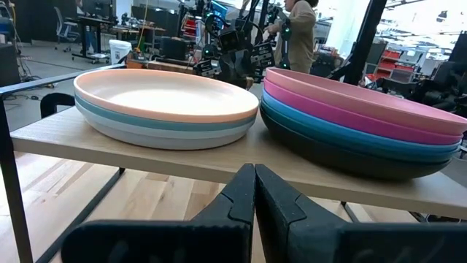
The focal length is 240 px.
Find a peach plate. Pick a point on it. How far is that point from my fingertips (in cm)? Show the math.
Where the fingertips would meet: at (256, 174), depth: about 11.0 cm
Peach plate: at (167, 95), depth: about 31.9 cm
Ahead = object depth - fingertip depth = 31.9 - 11.0 = 20.9 cm
Right of the fingertips: about -10.1 cm
Down from the fingertips: about -7.0 cm
Straight-line distance = sqrt(ahead^2 + right^2 + down^2) = sqrt(20.9^2 + (-10.1)^2 + (-7.0)^2) = 24.2 cm
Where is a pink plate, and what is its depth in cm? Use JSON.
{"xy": [365, 102], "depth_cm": 18.0}
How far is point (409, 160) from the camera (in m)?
0.192
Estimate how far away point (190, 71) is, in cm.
177.1
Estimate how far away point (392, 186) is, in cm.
21.4
